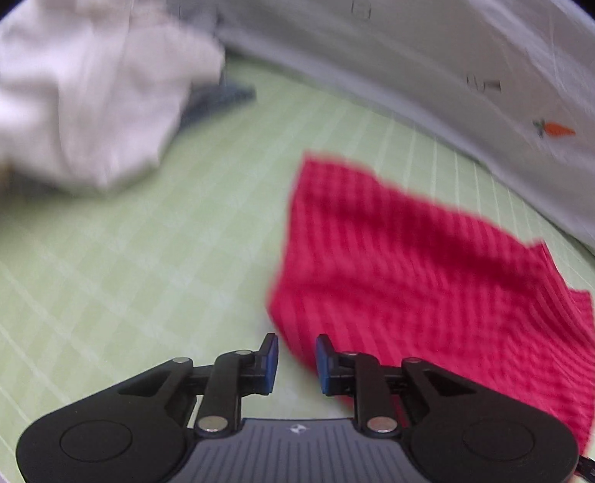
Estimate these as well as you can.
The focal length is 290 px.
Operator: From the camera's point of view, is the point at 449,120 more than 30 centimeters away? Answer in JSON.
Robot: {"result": true}
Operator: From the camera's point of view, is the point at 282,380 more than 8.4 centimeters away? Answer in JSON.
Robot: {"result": true}
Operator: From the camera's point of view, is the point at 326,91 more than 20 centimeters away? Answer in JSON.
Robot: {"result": true}
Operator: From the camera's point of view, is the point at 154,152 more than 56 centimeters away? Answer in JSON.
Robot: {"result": false}
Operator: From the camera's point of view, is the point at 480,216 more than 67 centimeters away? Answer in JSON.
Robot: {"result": false}
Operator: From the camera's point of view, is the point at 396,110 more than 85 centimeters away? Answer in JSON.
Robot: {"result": false}
